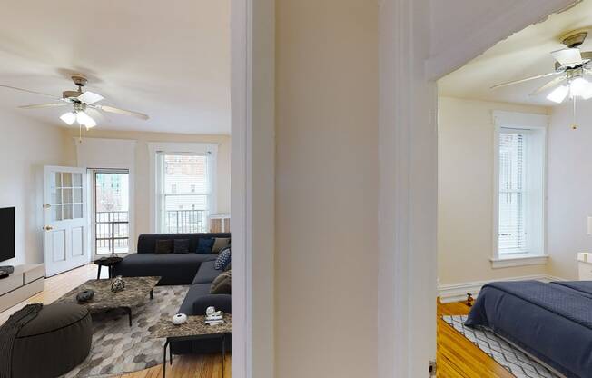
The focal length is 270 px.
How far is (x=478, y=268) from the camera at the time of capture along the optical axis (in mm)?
3490

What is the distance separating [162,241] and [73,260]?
178cm

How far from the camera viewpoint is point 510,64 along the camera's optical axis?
2.48m

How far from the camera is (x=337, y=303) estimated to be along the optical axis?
78cm

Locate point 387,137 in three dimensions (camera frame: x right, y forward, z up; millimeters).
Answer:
(261, 768, 147)

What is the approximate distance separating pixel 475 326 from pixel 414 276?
2.86m

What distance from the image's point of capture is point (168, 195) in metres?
5.52

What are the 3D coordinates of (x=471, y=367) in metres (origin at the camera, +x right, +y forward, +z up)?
(1.42, 2.18, -1.45)

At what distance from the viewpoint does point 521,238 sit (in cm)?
385

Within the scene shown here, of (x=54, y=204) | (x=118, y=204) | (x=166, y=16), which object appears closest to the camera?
(x=166, y=16)

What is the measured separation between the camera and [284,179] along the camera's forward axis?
0.73m

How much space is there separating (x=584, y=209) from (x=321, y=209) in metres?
4.35

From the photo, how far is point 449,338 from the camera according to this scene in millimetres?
2592

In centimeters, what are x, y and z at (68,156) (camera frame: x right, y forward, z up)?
(-434, 513, 62)

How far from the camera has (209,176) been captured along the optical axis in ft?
18.6

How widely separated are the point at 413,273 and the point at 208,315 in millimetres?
1993

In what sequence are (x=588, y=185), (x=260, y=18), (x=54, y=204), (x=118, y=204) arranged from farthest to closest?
(x=118, y=204) → (x=54, y=204) → (x=588, y=185) → (x=260, y=18)

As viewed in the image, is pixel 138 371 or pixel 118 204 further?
pixel 118 204

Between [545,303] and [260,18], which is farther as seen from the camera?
[545,303]

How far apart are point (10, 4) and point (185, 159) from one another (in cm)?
406

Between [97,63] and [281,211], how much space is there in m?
2.67

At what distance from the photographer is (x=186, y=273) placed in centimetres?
414
